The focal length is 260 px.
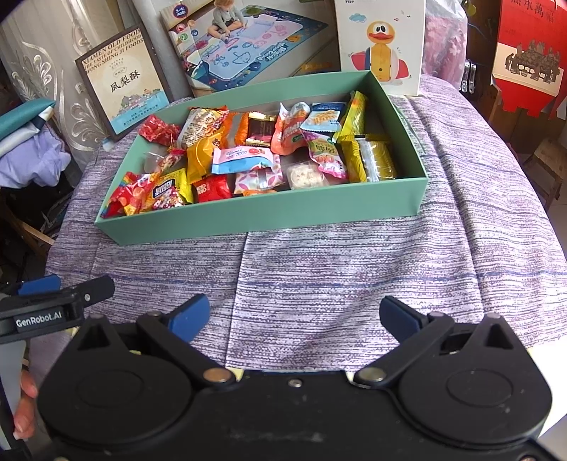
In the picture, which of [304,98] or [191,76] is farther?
[191,76]

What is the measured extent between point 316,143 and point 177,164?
0.20m

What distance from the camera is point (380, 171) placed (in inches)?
10.49

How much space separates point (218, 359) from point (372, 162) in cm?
25.3

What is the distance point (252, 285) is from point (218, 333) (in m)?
0.06

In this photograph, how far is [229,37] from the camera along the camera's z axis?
1.239 feet

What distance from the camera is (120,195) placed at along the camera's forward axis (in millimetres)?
265

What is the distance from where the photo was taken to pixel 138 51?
37.6 centimetres

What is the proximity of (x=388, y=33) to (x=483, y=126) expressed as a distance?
0.744 feet

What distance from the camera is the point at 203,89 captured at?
1.537ft

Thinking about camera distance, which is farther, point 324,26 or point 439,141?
point 324,26

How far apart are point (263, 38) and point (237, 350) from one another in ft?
1.60

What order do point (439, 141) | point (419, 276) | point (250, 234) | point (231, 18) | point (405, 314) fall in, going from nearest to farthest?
1. point (405, 314)
2. point (419, 276)
3. point (250, 234)
4. point (439, 141)
5. point (231, 18)

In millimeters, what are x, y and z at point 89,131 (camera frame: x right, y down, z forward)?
(-496, -247, 460)

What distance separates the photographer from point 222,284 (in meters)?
0.25

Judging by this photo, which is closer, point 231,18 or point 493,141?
point 493,141

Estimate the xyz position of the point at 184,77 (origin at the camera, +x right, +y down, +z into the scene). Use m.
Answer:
(-0.238, -0.339, 0.465)

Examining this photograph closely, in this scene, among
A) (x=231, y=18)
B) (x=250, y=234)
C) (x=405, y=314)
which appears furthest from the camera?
(x=231, y=18)

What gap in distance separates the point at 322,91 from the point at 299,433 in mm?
423

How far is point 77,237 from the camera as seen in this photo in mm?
330

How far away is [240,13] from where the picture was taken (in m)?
0.34

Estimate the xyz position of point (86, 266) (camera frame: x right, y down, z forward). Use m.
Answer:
(-0.304, 0.049, 0.297)

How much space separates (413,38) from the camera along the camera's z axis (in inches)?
11.46
